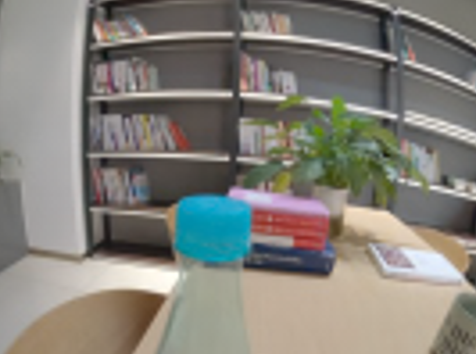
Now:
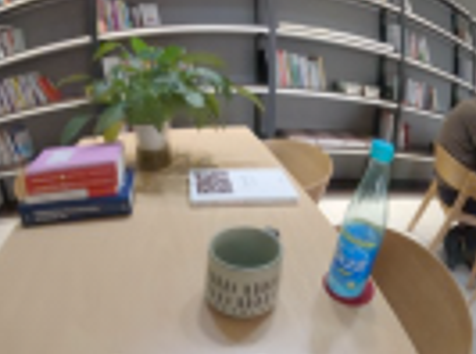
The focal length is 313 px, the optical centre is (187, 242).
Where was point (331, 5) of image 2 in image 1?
[445, 96]
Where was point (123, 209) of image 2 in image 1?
[326, 267]
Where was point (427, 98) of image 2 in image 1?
out of view
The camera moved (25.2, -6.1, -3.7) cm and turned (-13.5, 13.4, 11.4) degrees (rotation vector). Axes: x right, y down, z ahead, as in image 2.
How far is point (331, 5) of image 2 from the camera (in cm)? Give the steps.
In image 1: (445, 96)
Lens distortion: too large to triangulate
Depth by eye ≈ 161.1 cm
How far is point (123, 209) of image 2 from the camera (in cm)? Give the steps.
In image 1: (326, 267)
Lens distortion: too large to triangulate
Depth by eye ≈ 63.0 cm
